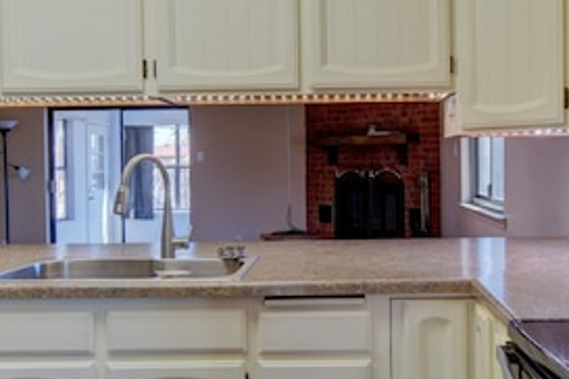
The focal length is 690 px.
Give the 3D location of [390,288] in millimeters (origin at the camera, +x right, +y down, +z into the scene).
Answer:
(294, 270, 1885)

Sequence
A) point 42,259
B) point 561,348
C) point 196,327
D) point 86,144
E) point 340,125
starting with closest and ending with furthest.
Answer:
point 561,348
point 196,327
point 42,259
point 340,125
point 86,144

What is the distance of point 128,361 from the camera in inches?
78.0

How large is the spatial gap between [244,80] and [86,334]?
96 centimetres

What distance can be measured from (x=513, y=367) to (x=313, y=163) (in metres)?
4.93

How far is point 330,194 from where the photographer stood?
6.13 metres

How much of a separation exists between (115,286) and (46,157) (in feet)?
15.8

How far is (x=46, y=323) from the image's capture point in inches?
78.4

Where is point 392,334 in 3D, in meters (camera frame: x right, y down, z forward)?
(0.30, 0.40, 1.91)

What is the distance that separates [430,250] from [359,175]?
3.57 meters

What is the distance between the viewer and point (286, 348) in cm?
193

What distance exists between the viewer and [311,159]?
6158mm

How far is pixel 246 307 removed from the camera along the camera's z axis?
6.38 ft

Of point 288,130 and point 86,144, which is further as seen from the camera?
point 86,144

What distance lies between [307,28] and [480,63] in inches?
23.5

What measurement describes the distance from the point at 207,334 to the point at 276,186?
428 centimetres

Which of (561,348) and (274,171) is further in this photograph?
(274,171)

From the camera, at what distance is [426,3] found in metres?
2.31

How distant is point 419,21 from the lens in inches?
91.2

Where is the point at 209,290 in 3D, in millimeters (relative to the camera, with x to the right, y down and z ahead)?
(-199, 274, 1924)

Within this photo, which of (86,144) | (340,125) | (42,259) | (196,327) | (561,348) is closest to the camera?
(561,348)

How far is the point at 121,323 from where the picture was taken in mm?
1967
